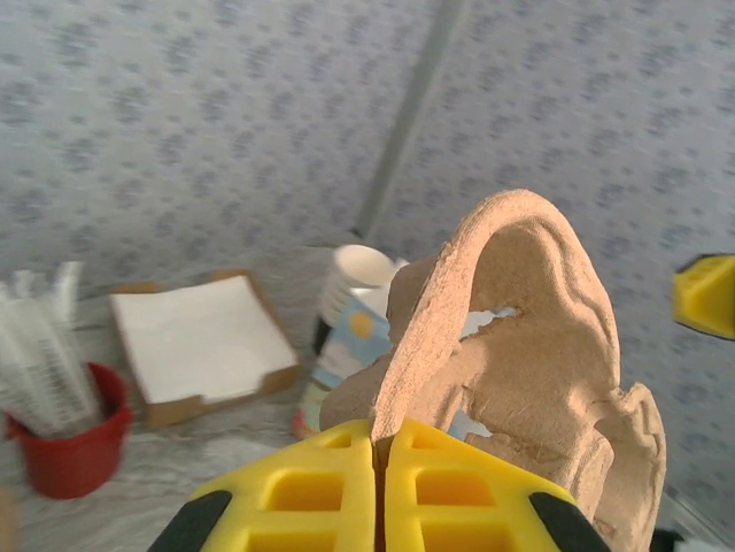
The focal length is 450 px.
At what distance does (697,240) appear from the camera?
669 millimetres

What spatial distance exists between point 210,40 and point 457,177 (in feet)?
1.713

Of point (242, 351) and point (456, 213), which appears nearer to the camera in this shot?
point (242, 351)

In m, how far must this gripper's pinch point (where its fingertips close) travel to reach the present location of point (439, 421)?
0.063

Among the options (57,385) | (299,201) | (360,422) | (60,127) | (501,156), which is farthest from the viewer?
(299,201)

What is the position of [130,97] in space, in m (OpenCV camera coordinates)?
(-0.297, -0.220, 0.547)

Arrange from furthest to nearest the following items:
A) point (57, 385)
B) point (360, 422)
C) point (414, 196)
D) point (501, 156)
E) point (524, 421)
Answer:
point (414, 196) → point (501, 156) → point (57, 385) → point (524, 421) → point (360, 422)

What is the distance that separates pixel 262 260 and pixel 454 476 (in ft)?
2.757

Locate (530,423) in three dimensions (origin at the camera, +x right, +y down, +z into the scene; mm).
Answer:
(54, 51, 155)

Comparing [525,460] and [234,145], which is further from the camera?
[234,145]

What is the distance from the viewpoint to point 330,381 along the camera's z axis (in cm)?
53.4

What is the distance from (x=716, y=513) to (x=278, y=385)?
75.4 centimetres

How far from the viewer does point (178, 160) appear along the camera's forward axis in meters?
0.650

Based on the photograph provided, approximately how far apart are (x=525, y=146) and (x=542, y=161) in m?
0.042

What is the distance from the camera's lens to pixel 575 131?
74.5cm

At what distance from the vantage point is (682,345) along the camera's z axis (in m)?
0.716

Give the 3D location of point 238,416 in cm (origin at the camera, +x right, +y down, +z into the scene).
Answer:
(-18.3, 19.0, 61.0)

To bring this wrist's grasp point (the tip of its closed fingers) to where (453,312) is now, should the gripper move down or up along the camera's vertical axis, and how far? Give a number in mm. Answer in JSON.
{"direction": "up", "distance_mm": 28}

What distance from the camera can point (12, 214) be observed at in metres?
0.538

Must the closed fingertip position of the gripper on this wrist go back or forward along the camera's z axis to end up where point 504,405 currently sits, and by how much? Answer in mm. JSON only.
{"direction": "forward", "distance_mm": 65}

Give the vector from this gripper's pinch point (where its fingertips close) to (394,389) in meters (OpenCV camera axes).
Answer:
(0.003, -0.014, -0.010)

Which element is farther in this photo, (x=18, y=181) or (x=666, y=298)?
(x=666, y=298)

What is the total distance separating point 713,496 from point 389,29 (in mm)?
955

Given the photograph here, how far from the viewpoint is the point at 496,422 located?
0.516ft

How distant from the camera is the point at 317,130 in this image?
2.649 ft

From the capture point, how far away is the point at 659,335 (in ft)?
2.413

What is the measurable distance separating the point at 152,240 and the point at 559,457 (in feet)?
2.308
